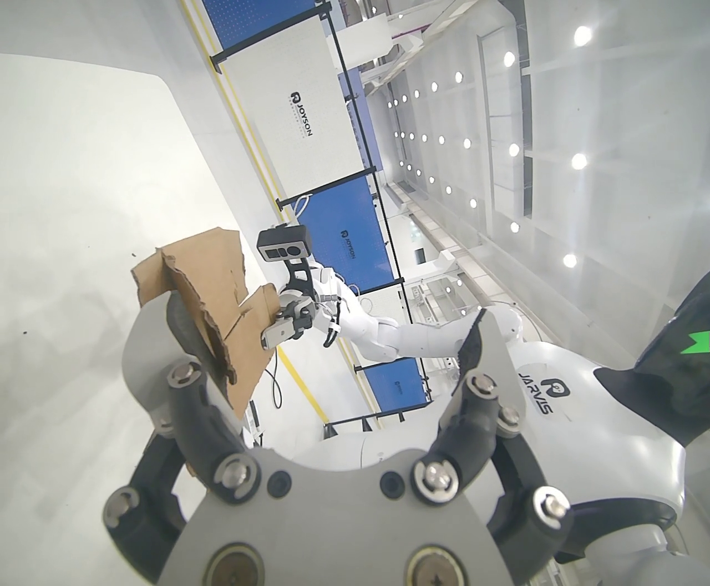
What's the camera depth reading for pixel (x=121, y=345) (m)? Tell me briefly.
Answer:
0.31 meters.
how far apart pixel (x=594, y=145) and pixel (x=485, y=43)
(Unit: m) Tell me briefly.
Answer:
About 2.82 meters.
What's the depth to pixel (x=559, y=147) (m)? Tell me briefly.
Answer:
Around 3.86 meters.
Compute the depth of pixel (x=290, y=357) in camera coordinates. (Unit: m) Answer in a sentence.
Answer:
The camera is 2.27 meters from pixel (x=290, y=357).
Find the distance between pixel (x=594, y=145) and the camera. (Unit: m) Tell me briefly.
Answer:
About 3.37 meters from the camera.
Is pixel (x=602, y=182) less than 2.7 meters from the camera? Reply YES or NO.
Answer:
NO
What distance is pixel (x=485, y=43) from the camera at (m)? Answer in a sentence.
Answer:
It's roughly 4.40 meters from the lens.
